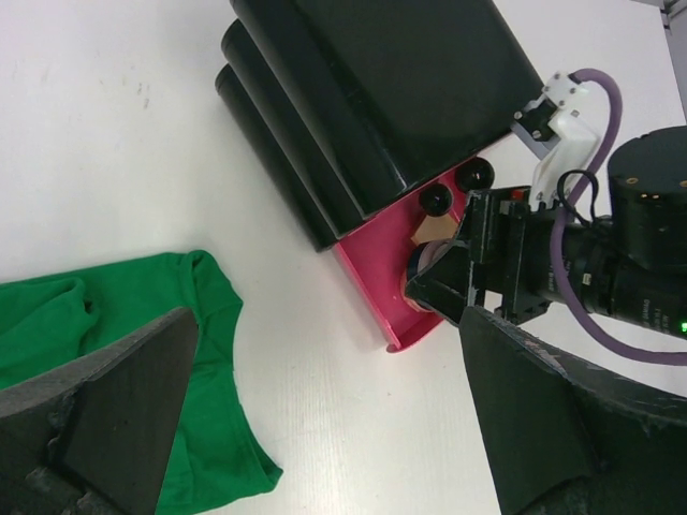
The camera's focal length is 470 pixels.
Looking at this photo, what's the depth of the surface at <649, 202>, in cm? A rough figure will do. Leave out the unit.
22

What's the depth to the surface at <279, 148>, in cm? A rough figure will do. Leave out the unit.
41

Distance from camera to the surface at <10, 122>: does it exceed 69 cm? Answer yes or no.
No

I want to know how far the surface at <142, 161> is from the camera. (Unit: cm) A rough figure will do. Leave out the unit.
42

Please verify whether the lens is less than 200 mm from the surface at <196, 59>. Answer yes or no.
No

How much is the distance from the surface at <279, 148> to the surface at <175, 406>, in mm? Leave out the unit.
311

